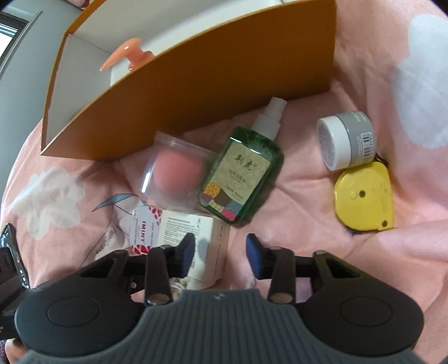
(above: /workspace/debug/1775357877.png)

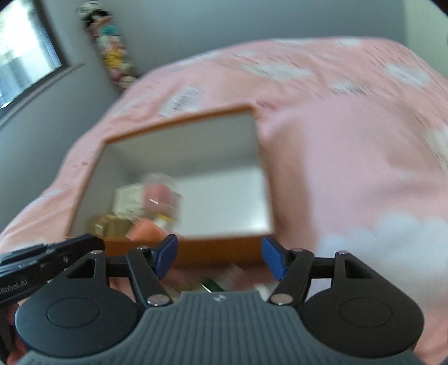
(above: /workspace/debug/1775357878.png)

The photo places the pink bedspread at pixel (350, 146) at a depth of 0.200 m.
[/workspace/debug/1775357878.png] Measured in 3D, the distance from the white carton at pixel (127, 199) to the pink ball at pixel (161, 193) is 0.083 m.
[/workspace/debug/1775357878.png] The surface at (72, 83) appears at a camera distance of 1.302 m.
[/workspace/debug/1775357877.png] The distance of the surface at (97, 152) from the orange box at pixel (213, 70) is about 0.178 m.
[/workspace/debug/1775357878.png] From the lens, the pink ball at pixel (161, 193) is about 0.341 m away.
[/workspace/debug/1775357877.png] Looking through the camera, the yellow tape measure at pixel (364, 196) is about 0.129 m away.
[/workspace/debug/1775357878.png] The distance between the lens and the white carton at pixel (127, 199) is 0.369 m.
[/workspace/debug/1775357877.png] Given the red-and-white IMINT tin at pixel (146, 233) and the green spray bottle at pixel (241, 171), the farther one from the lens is the red-and-white IMINT tin.
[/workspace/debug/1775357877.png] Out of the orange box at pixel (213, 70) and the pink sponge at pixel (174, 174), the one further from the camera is the pink sponge.
